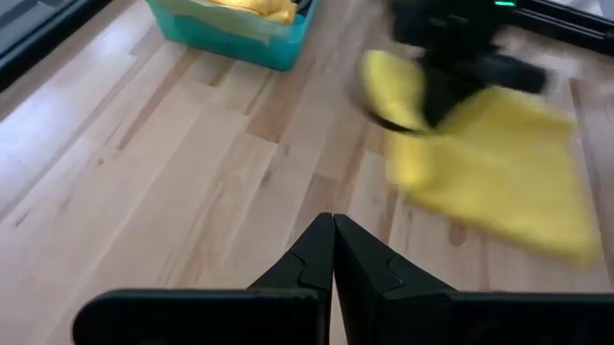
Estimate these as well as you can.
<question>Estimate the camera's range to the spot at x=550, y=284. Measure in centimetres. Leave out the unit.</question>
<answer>29.3</answer>
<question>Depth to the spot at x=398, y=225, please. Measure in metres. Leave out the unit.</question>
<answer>0.300</answer>
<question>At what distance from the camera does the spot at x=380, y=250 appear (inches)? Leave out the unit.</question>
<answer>3.0</answer>
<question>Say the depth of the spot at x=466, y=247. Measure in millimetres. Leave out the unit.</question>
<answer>299</answer>
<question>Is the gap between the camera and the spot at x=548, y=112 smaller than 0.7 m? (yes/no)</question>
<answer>Yes</answer>
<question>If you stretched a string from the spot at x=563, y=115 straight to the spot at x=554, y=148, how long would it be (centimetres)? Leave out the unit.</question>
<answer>6.9</answer>
